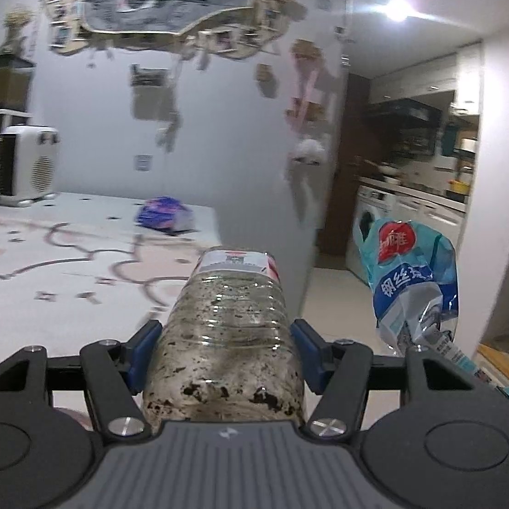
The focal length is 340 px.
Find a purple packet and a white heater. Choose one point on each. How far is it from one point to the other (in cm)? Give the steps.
Purple packet: pixel (164, 219), depth ≈ 78.7 cm
White heater: pixel (28, 165), depth ≈ 85.1 cm
Offset in the image plane ≈ 46.2 cm
Depth offset = 85.1 - 78.7 = 6.4 cm
Total distance = sqrt(offset in the image plane^2 + depth offset^2) = sqrt(46.2^2 + 6.4^2) = 46.6 cm
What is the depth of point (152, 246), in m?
0.666
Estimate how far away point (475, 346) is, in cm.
144.0
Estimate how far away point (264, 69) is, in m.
1.093
